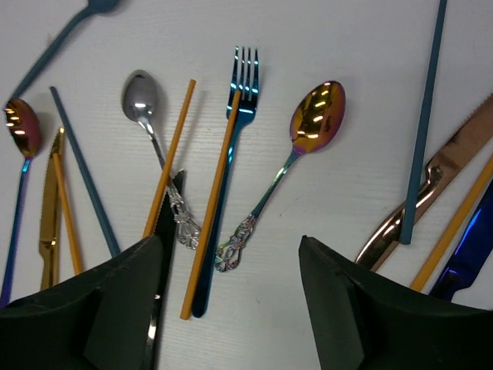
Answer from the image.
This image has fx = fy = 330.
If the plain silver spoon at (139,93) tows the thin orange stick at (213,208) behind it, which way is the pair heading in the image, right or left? left
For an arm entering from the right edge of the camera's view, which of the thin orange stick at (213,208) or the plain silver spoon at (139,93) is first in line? the thin orange stick
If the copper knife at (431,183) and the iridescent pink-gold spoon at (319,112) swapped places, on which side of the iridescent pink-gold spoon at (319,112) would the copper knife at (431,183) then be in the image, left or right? left
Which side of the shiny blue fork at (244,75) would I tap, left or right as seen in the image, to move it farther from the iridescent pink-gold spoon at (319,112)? right
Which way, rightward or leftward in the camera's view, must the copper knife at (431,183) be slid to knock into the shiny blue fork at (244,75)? leftward
